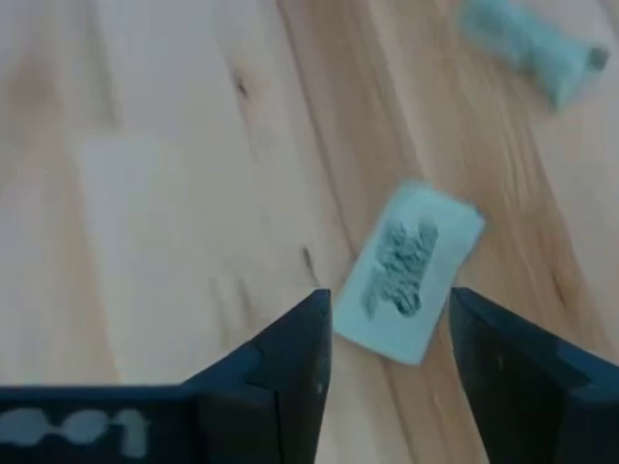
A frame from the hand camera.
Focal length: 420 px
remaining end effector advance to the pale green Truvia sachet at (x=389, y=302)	3.9 cm.
